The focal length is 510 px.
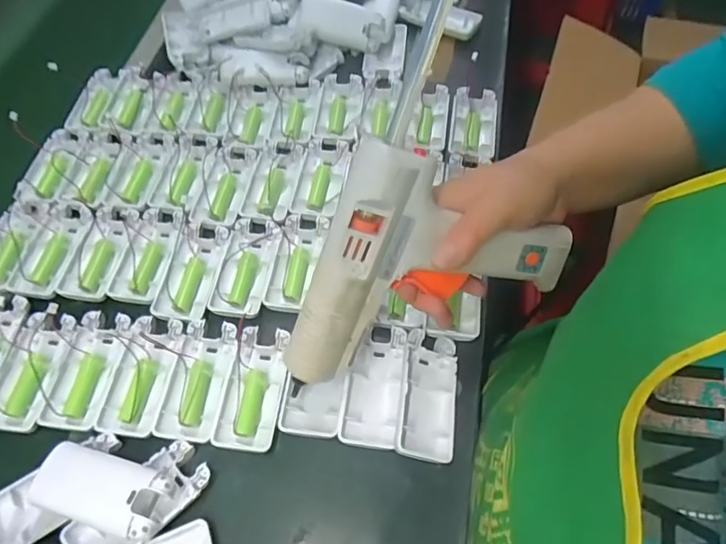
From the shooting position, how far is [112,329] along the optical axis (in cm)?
42.8

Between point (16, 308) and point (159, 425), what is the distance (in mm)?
178

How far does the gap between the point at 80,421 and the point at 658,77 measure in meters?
0.493

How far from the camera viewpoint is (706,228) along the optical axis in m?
0.246

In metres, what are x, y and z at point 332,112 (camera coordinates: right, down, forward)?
(-0.034, -0.177, 0.571)

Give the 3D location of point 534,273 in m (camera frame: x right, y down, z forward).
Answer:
(0.119, 0.001, 0.357)

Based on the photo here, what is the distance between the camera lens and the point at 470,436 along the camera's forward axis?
15.16 inches

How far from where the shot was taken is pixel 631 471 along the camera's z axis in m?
0.210

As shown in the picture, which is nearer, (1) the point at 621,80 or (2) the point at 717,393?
(2) the point at 717,393

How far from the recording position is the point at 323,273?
328 millimetres

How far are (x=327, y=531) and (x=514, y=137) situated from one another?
1.381 meters

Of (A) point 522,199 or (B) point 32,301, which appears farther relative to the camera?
(B) point 32,301

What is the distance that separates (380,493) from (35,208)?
0.428 m

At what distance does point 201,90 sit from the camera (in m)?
0.583

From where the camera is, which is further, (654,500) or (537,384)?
(537,384)

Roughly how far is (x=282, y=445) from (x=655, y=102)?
352 mm

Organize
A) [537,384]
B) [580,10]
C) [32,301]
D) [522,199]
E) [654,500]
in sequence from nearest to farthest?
[654,500], [537,384], [522,199], [32,301], [580,10]

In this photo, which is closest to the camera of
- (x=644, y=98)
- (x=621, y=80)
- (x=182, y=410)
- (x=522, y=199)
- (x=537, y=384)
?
(x=537, y=384)

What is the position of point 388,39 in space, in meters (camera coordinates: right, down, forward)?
(0.030, -0.275, 0.608)

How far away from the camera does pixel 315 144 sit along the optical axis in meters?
0.531

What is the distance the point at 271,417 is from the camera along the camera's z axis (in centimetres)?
40.4

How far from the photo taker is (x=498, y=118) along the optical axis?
562mm

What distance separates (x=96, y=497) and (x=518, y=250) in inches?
12.96
